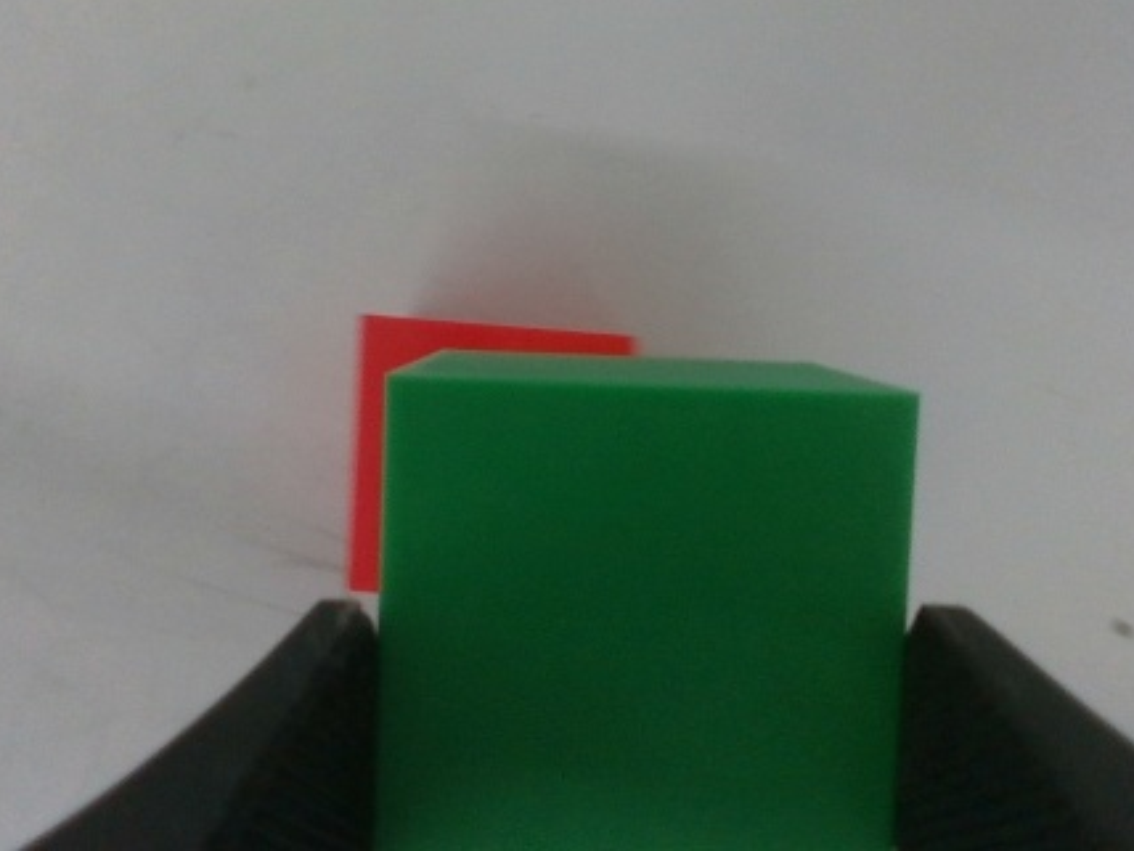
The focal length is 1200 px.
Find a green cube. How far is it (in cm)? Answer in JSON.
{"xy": [647, 597], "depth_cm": 11.5}
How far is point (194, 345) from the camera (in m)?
0.268
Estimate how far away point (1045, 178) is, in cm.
26.4
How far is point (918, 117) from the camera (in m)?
0.264
